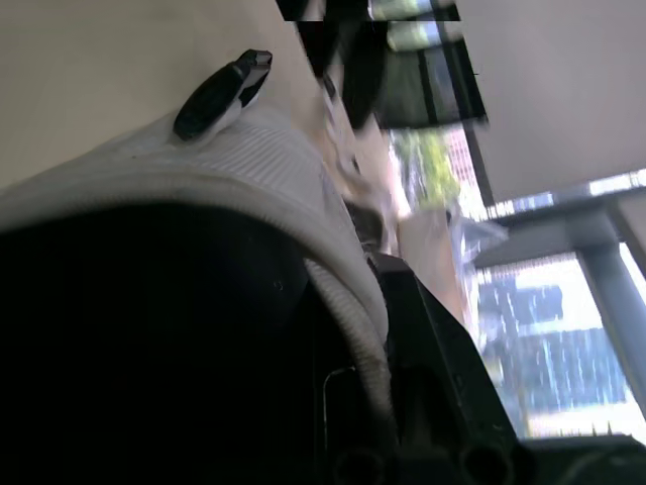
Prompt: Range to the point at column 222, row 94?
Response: Roughly 7.9 cm from the viewpoint.

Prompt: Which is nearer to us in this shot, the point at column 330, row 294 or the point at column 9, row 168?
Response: The point at column 330, row 294, I think.

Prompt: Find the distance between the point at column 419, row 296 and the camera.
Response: Approximately 7.0 cm.

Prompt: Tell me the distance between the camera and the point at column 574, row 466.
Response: It's roughly 5.2 cm from the lens.

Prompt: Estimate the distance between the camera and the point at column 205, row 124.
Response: Maybe 7.2 cm.

